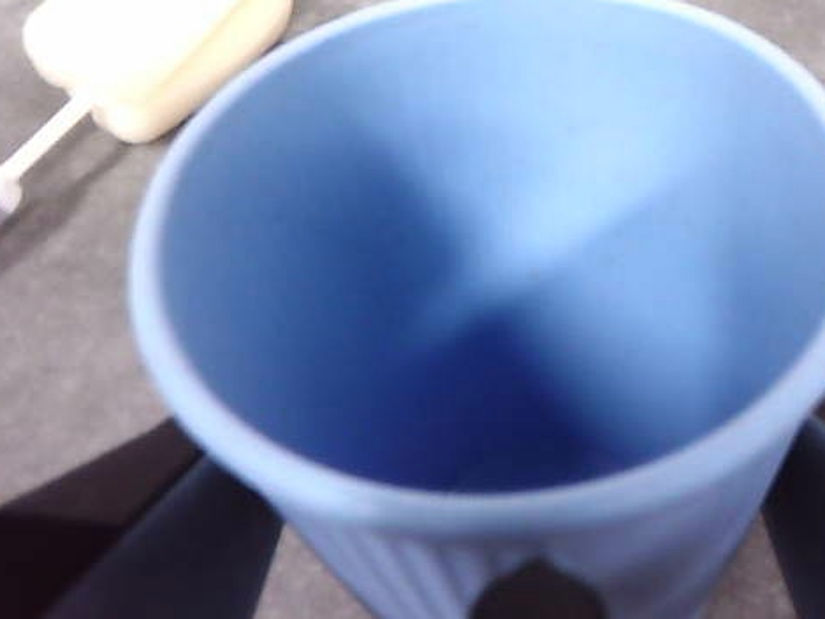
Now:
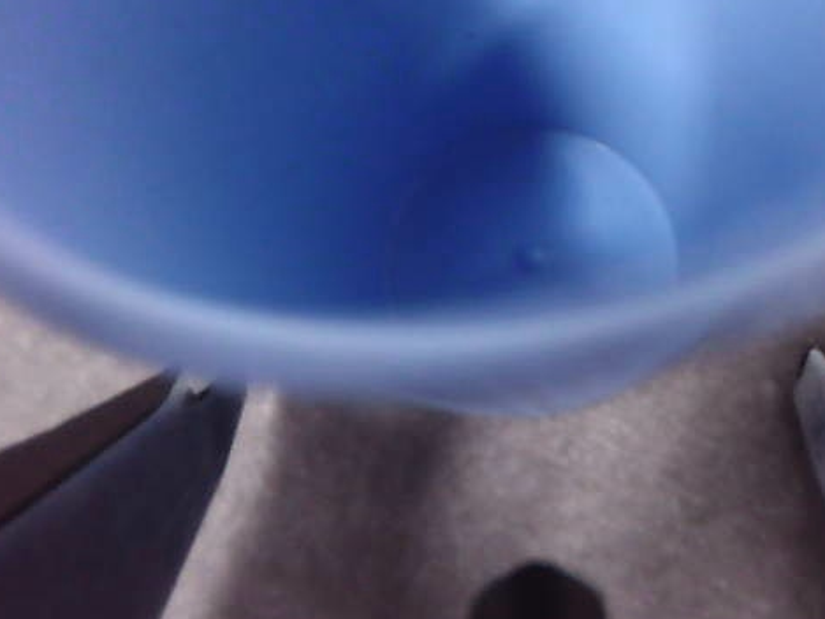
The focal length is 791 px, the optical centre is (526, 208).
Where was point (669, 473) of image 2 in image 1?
out of view
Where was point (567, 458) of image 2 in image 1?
out of view
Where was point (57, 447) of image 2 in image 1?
on the gripper
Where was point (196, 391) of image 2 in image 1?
on the gripper
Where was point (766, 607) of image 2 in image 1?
out of view
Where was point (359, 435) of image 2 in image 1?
out of view
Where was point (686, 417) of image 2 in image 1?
out of view
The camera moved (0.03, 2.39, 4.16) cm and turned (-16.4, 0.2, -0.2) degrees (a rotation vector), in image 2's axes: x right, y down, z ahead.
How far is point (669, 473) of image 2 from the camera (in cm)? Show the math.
Same point in image 1: out of view, so can't triangulate
Depth by eye ≈ 12.8 cm
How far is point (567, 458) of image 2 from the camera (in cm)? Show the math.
Same point in image 1: out of view, so can't triangulate
Depth by eye ≈ 13.1 cm
